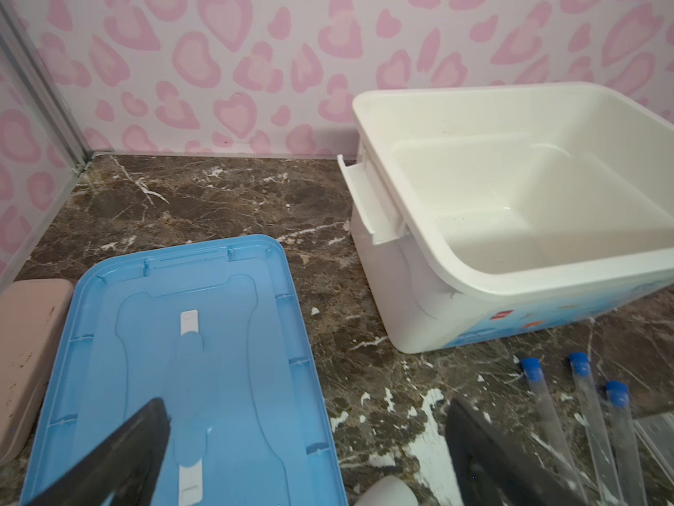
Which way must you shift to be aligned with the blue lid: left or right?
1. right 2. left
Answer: 2
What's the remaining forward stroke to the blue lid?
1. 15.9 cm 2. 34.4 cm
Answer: 1
